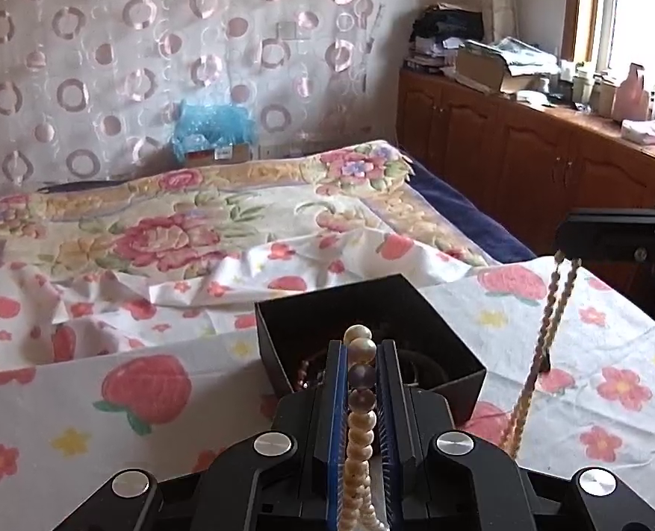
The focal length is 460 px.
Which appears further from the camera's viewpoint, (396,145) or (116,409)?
(396,145)

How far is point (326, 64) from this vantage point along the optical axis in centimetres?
203.9

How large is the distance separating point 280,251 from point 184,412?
0.739m

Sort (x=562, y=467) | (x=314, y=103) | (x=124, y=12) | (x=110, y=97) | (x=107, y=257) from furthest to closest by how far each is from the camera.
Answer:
(x=314, y=103)
(x=110, y=97)
(x=124, y=12)
(x=107, y=257)
(x=562, y=467)

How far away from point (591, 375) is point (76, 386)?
0.443 metres

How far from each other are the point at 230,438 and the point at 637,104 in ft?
5.489

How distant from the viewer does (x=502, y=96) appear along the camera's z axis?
1.628 metres

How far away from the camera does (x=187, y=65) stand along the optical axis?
1855 mm

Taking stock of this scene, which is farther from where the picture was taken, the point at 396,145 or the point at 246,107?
the point at 396,145

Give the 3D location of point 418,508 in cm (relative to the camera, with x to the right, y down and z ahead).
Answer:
(1.5, 4.1, 6.9)

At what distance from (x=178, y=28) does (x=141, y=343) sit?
1.591 meters

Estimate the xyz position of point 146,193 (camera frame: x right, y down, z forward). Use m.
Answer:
(-0.548, -0.210, 1.296)

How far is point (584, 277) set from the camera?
481mm

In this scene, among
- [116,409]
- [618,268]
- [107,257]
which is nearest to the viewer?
[116,409]

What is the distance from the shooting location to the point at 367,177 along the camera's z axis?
1.420 metres

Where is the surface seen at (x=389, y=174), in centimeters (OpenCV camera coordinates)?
(19.4, -28.8, 142.1)

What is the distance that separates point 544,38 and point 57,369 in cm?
219.7

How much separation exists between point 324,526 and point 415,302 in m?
0.308

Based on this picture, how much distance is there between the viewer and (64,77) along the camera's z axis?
1.625m

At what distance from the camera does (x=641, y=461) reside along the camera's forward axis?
26.8 cm

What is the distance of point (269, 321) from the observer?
0.355m

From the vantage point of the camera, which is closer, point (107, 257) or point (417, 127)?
point (107, 257)

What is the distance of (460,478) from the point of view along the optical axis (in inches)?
2.88
